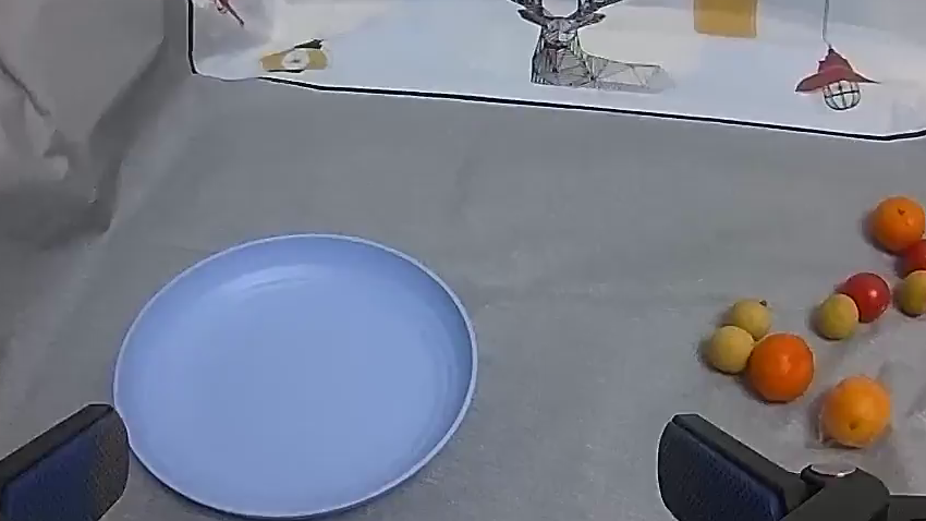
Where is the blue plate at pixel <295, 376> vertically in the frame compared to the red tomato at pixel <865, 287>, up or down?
Down
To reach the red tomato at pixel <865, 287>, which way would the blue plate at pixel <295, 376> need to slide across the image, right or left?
Right
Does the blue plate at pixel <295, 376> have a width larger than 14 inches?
No
